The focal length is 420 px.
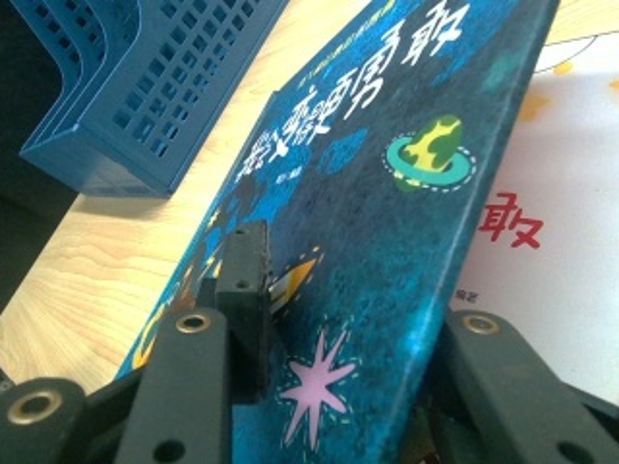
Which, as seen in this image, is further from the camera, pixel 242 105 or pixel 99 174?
pixel 99 174

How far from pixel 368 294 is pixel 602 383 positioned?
0.07 m

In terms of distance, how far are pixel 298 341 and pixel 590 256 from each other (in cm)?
9.2

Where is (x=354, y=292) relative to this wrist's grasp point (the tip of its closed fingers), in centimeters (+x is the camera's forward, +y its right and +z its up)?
(-2.5, 0.9, -0.6)

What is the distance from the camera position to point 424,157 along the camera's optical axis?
0.09 metres

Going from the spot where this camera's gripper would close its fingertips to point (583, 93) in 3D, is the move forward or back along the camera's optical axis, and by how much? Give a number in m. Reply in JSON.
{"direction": "forward", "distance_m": 0.043}

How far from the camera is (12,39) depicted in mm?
1013

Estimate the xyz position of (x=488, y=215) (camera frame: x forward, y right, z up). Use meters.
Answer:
(0.154, 0.063, 0.006)

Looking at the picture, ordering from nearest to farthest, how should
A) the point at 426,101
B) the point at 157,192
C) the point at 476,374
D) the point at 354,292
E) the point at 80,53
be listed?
the point at 476,374, the point at 354,292, the point at 426,101, the point at 157,192, the point at 80,53

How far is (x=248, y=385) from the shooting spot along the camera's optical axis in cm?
8.4

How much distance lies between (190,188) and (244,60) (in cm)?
13.6

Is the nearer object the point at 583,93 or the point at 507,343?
the point at 507,343

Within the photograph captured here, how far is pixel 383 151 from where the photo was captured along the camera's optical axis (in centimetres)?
11.7

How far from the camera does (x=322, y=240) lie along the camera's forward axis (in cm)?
11.9

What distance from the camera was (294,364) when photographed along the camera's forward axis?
0.294 ft

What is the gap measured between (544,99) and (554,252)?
0.07 m

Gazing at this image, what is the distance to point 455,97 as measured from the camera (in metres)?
0.10

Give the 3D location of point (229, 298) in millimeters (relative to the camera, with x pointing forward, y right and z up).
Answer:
(79, -15, -13)

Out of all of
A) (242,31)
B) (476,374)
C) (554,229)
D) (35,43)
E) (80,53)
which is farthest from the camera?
(35,43)

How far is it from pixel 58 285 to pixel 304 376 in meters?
0.41

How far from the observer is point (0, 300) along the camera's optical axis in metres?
1.02

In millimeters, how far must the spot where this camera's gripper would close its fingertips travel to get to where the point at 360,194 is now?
22

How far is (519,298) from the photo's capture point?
13.3cm

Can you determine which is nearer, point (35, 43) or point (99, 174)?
point (99, 174)

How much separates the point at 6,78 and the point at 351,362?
1291 millimetres

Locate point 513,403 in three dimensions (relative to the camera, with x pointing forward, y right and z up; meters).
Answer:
(0.057, 0.027, -0.022)

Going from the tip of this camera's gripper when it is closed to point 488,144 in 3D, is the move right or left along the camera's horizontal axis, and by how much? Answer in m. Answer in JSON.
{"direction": "right", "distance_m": 0.033}
